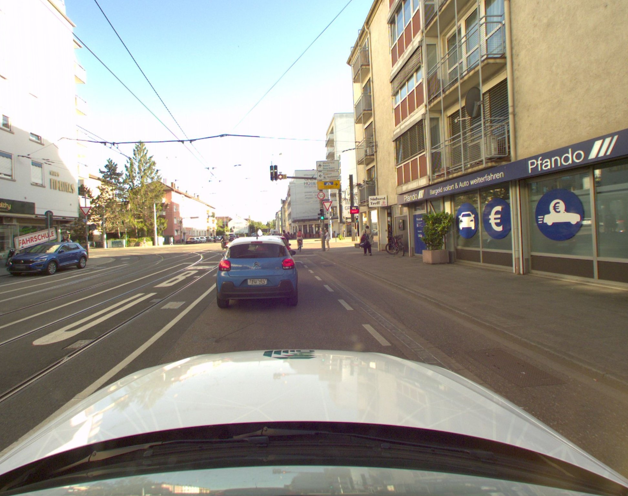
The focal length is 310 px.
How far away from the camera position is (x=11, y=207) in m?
16.3

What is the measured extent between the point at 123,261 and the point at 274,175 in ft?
39.0

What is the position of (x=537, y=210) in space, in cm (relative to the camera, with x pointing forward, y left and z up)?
(833, -550, 96)

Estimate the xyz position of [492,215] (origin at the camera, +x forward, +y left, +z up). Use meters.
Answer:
(9.90, -5.29, 0.99)

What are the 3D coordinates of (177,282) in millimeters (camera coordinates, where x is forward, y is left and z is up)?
(9717, 4393, -1098)

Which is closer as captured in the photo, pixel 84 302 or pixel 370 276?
pixel 84 302

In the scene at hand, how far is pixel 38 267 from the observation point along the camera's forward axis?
1354cm

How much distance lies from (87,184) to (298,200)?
44.8 metres

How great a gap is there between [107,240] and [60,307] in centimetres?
5884

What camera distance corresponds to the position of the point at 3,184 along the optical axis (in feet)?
51.8

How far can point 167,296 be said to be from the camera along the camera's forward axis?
776cm

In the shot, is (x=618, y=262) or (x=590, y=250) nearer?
(x=618, y=262)

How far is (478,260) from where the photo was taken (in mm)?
10692

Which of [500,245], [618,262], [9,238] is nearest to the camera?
[618,262]

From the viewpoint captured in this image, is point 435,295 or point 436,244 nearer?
point 435,295

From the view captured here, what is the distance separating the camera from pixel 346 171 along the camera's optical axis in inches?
2476

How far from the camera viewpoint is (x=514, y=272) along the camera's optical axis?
899 cm

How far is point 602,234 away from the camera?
691 centimetres

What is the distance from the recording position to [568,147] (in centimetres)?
675

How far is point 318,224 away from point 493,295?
6408cm

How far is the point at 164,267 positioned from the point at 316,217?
60.5 meters

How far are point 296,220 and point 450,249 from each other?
2471 inches

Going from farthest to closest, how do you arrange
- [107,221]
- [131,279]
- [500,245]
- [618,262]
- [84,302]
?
[107,221] > [131,279] > [500,245] > [84,302] > [618,262]
